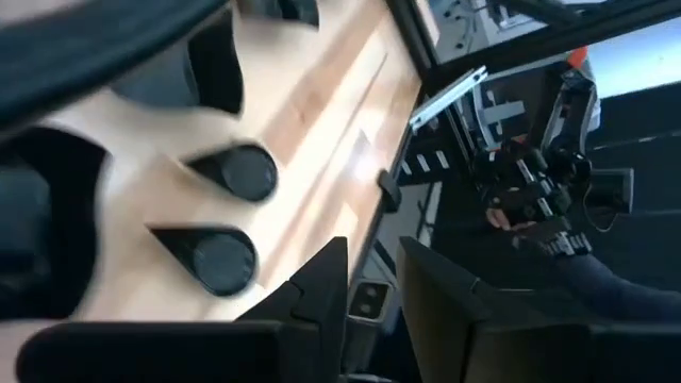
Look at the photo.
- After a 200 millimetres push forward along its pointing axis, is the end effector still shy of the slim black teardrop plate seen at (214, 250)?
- nope
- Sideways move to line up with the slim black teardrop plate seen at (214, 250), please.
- 100 millimetres left
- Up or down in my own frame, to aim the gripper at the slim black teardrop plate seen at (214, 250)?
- down
